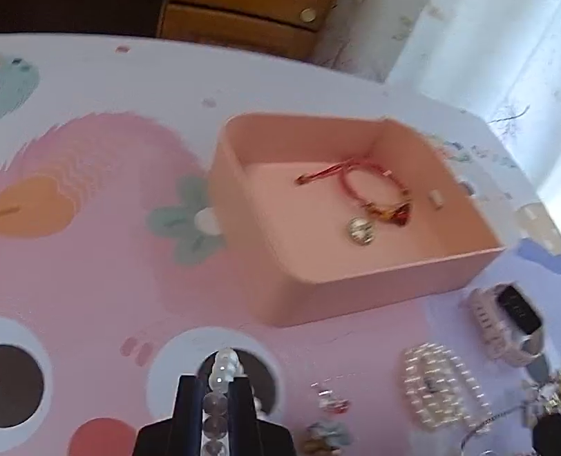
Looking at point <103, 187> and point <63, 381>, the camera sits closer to point <63, 381>.
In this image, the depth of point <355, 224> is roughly 287 mm.
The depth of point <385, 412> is 214 mm.
